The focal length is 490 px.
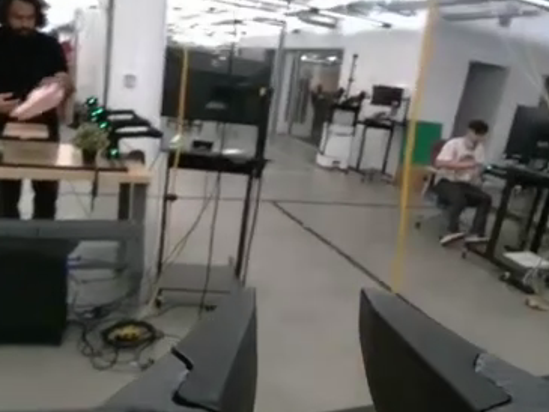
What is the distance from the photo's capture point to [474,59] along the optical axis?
557.0 cm

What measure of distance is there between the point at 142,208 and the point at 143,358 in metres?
0.830

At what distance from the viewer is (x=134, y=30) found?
3.623 m

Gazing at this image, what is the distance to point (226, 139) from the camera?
2.696 metres

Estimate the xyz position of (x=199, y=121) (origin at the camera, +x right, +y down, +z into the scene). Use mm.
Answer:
(-415, -465, 2671)

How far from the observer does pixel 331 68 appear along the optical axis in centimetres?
596.3

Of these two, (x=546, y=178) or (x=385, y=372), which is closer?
(x=385, y=372)

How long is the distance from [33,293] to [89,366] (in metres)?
0.438

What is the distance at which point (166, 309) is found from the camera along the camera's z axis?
2.857 metres

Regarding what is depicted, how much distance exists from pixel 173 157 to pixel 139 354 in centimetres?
103.4

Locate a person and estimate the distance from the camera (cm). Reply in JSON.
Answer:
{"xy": [15, 87], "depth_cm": 255.1}

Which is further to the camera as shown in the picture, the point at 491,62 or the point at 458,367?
the point at 491,62

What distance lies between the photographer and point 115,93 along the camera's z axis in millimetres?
3716

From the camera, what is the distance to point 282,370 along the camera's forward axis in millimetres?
2535

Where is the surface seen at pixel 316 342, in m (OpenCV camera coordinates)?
(0.247, 0.811, 2.878)

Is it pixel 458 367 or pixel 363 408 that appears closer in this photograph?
pixel 458 367

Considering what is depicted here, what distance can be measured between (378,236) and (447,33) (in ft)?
8.142

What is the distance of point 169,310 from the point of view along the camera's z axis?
284.3 cm
